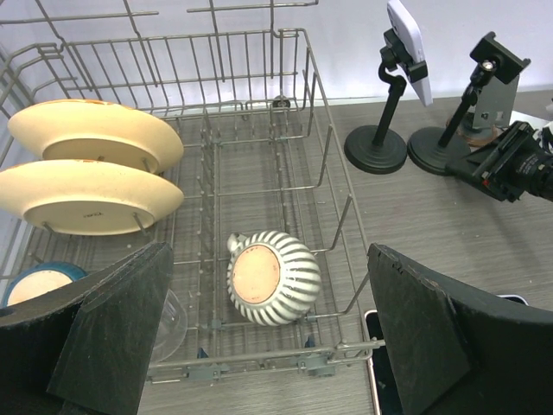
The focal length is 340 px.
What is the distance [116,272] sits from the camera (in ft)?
0.344

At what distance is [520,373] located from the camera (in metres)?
0.061

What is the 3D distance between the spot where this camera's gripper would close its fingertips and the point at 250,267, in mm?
203

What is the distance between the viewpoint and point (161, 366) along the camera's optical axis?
0.264m

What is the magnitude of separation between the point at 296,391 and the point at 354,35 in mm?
589

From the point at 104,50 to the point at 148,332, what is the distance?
57.4 cm

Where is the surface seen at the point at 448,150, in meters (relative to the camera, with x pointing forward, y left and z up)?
(0.599, -0.305, 0.106)

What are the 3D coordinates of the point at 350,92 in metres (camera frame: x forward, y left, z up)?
(0.723, -0.156, 0.251)

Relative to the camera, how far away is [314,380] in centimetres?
40.2

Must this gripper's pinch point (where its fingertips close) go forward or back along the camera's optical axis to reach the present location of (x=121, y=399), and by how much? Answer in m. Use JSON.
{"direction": "back", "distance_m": 0.049}

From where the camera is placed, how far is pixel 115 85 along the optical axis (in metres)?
0.589

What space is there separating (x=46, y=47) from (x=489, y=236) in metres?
0.750

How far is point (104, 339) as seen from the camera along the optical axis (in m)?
0.090

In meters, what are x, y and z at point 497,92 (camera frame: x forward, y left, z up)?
(0.573, -0.376, 0.199)

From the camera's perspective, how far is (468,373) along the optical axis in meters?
0.075

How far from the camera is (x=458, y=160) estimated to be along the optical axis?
0.553 metres

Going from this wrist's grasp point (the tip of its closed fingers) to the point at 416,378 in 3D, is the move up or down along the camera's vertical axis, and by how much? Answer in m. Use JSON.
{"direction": "down", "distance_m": 0.033}

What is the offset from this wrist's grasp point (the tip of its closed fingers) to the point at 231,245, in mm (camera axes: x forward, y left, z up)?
(234, 49, -23)

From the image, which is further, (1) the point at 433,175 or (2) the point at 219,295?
(1) the point at 433,175

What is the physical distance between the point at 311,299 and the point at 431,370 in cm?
26.2

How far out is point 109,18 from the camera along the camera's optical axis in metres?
0.516

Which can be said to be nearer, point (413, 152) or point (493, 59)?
point (493, 59)

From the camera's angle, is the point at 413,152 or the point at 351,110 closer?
the point at 413,152

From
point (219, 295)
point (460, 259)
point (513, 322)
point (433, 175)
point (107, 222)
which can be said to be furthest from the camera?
point (433, 175)

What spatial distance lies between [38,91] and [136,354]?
2.114 ft

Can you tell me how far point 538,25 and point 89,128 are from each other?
80.7 cm

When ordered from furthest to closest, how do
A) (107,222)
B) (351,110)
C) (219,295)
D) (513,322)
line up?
(351,110) > (219,295) > (107,222) > (513,322)
